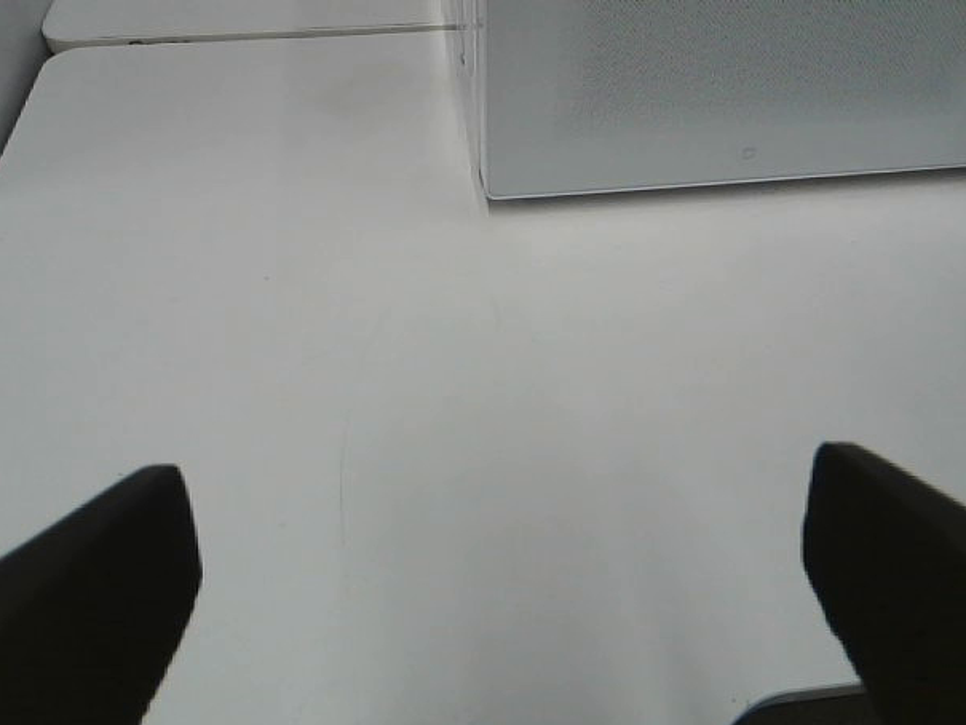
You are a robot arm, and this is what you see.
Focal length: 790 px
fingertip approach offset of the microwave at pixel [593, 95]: 38.4 centimetres
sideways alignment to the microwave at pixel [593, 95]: 5.8 centimetres to the right
